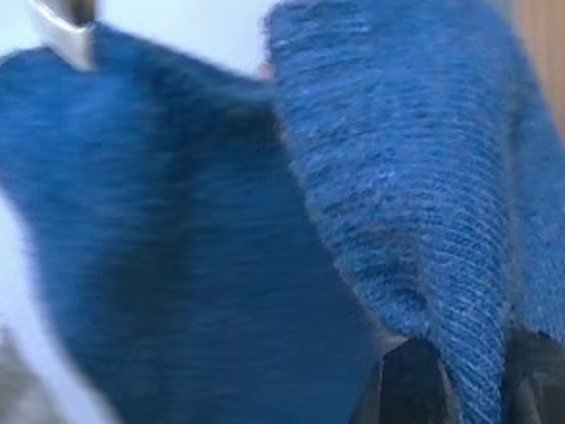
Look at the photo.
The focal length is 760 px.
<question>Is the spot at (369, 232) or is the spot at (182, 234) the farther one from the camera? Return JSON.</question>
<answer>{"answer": "spot at (182, 234)"}</answer>
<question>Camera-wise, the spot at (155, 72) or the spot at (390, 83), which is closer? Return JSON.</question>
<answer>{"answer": "spot at (390, 83)"}</answer>
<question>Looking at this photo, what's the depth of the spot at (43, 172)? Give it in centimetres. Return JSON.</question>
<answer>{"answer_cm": 16.1}</answer>
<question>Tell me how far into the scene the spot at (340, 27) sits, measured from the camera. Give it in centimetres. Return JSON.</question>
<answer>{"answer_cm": 12.2}</answer>
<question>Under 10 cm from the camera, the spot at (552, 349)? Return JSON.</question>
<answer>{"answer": true}</answer>
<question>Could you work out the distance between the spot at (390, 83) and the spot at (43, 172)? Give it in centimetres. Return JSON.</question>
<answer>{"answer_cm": 8.0}</answer>
